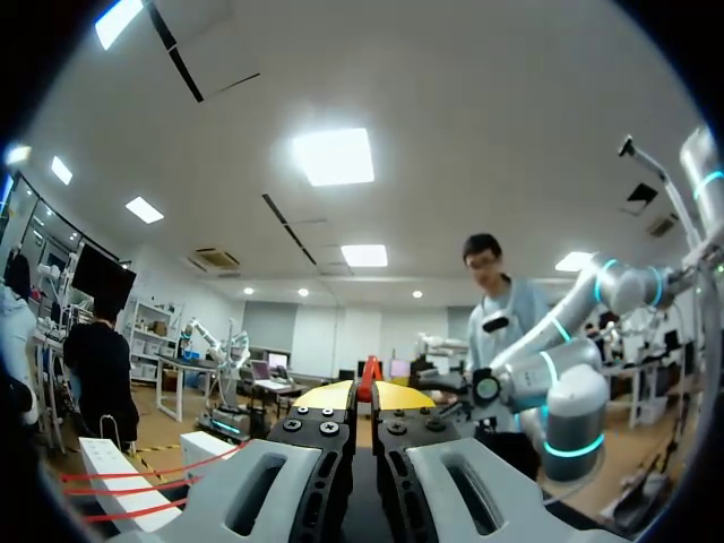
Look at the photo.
[request] Estimate how far from the lens pixel (241,293) is. In metres, please. Return JSON.
[reply] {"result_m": 5.10}
[request] i need the depth for pixel (407,333)
In metres, please. Return JSON.
[reply] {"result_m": 4.81}
[request] which is deeper pixel (450,87) or pixel (184,256)
Return JSON.
[reply] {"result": "pixel (184,256)"}
[request] Can you tell how far pixel (393,213) is from the camera? In metres, please. Return JSON.
[reply] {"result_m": 2.53}
[request] If I'm looking through this camera, how far away is pixel (422,225)? In metres, please. Return JSON.
[reply] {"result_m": 2.72}
[request] How much distance separates the camera from pixel (206,213)? In metres, please. Return JSON.
[reply] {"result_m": 2.48}
